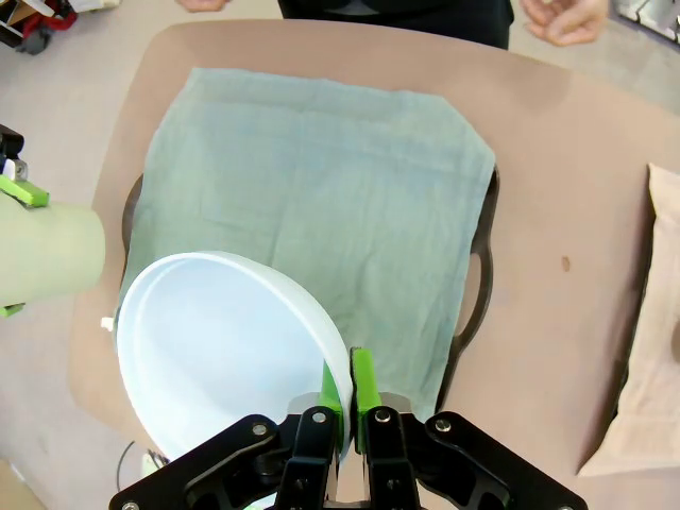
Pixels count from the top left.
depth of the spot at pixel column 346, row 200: 0.405 metres
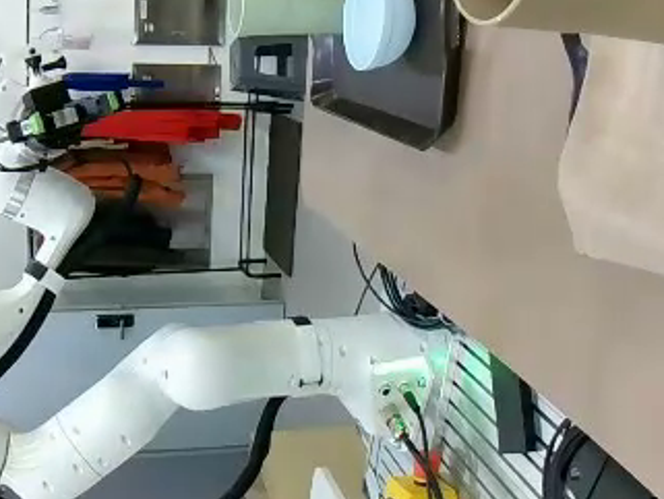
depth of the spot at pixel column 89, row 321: 4.322 metres
